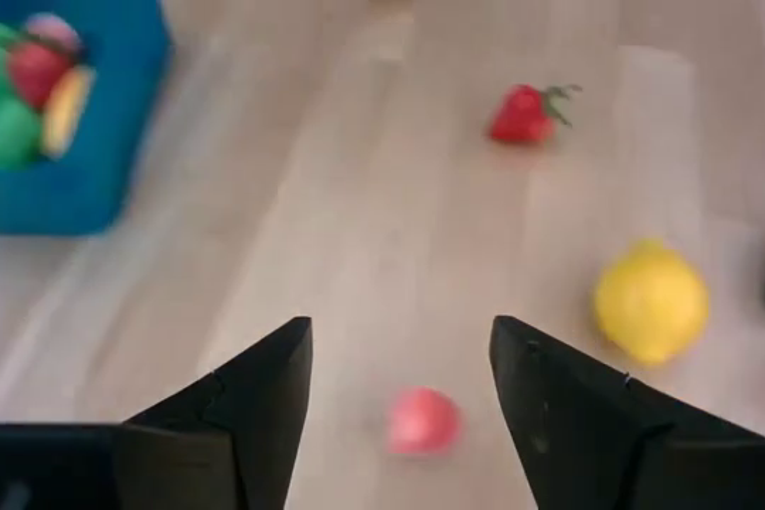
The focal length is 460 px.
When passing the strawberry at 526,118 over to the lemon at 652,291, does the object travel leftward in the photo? no
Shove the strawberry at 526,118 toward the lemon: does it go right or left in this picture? right
